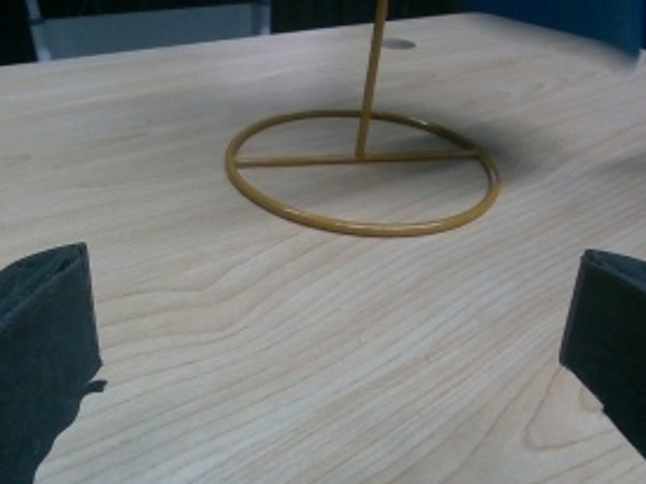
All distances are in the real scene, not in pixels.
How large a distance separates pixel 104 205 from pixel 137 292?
7.5cm

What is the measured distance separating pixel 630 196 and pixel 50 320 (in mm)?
315

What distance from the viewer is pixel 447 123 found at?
1.243ft

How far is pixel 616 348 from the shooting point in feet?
0.277

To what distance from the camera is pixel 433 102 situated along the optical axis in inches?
16.36

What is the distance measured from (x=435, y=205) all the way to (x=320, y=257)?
80mm

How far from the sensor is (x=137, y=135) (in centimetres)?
32.5

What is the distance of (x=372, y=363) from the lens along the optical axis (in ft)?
0.592

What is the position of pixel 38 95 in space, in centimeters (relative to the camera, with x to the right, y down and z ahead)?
(-21.7, -11.2, 37.4)

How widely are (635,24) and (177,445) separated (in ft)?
0.874

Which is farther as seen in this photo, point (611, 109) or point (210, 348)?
point (611, 109)

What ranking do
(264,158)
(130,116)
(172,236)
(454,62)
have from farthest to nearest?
(454,62) > (130,116) > (264,158) > (172,236)

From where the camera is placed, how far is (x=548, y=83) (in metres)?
0.479

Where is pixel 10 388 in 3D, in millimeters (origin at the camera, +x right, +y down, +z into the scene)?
(-41, 19, 64)

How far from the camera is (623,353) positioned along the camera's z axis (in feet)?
0.272

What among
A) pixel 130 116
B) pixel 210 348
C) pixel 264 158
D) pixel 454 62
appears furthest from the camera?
pixel 454 62

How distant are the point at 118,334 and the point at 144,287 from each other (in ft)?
0.091

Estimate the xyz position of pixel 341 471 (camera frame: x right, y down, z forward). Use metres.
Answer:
(0.005, 0.065, 0.144)

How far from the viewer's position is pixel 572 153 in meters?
0.347

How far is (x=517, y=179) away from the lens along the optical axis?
309mm

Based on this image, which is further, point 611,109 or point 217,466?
point 611,109

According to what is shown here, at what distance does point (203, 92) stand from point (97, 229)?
201 mm

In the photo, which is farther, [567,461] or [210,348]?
[210,348]
